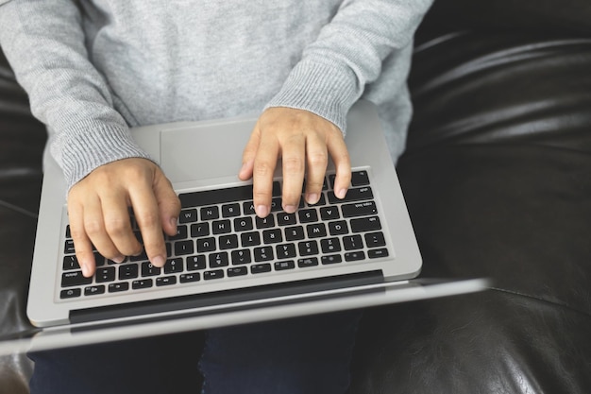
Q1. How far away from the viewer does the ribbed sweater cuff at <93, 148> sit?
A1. About 806 millimetres

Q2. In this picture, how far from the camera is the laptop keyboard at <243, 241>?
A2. About 789 millimetres

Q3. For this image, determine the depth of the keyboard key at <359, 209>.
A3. About 801 millimetres

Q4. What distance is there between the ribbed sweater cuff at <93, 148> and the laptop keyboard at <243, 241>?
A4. About 155 millimetres

